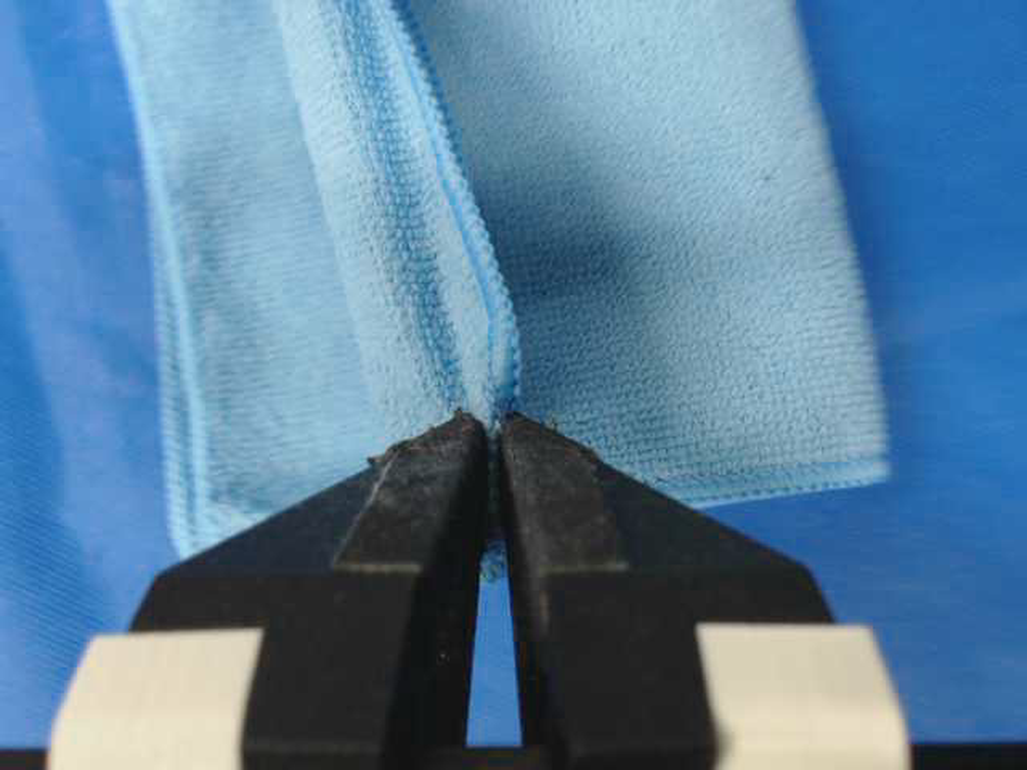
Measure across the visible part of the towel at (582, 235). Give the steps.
Actual span ≈ 13.8 cm
Edge pixels: (156, 276), (843, 210)
Apparent span = √((843 − 156)² + (276 − 210)²) = 690 px
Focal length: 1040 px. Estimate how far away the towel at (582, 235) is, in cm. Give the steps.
Distance from the camera = focal length × actual span ÷ apparent span = 1040 × 13.8 ÷ 690 = 20.8 cm
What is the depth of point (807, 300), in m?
0.206
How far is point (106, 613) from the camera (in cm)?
21.2
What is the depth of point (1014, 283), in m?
0.220
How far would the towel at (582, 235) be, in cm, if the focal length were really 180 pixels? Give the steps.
Distance from the camera = focal length × actual span ÷ apparent span = 180 × 13.8 ÷ 690 = 3.6 cm
